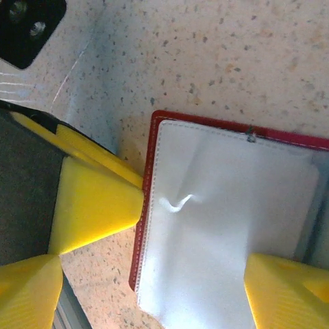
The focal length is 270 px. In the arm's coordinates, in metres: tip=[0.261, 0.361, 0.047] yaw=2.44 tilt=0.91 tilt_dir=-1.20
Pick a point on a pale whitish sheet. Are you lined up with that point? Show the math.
Pale whitish sheet: at (230, 233)
Spot straight below the gripper: (215, 242)
Error right in the picture ≈ 0.008 m
Error up in the picture ≈ 0.005 m
Picture right, in the arm's axes = (cos(yaw), sin(yaw)) = (cos(2.44), sin(2.44)) = (-0.764, 0.645)
Picture up, in the arm's axes = (-sin(yaw), cos(yaw)) = (-0.645, -0.764)
Move = error right · picture right + error up · picture up = 0.008 · (-0.764, 0.645) + 0.005 · (-0.645, -0.764) = (-0.009, 0.001) m
Goal = tip + move = (0.261, 0.361) + (-0.009, 0.001) = (0.252, 0.362) m
Distance to move = √((-0.009)² + 0.001²) = 0.009 m
Lined up (within 0.02 m)? 0.009 < 0.02, so yes
